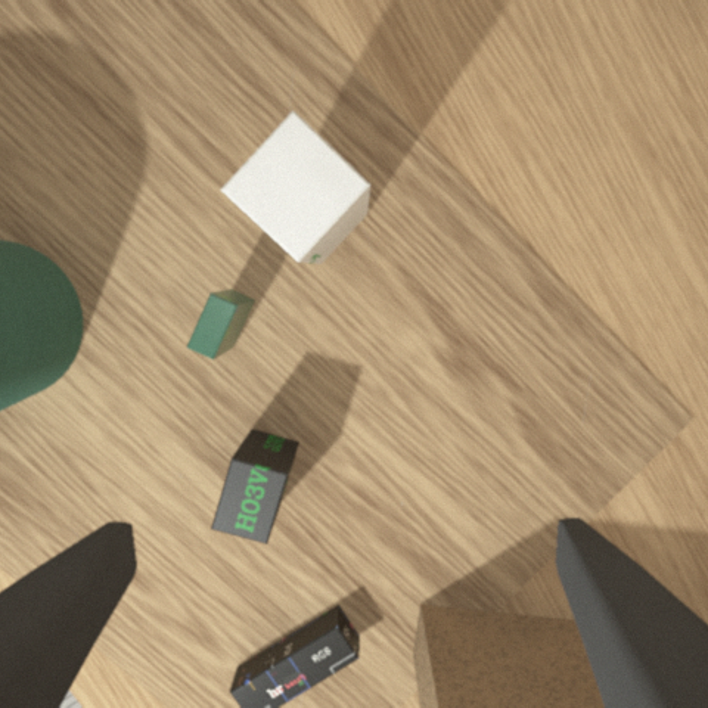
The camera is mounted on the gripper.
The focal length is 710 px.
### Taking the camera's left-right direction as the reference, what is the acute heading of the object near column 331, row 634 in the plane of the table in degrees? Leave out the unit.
32

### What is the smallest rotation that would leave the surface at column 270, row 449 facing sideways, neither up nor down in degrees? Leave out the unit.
0

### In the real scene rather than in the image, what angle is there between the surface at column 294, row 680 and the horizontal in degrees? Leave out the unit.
0

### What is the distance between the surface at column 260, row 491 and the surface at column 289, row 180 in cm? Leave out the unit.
14.5

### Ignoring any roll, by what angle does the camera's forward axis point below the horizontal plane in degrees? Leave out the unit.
83

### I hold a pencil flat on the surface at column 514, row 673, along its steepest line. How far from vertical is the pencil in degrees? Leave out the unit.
0

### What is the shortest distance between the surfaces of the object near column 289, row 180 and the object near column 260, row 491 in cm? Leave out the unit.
9.0

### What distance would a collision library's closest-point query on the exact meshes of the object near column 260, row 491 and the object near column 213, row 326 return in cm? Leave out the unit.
4.3

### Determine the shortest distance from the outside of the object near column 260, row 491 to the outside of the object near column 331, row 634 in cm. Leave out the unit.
6.4

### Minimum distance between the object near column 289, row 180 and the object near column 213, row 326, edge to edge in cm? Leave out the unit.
3.6

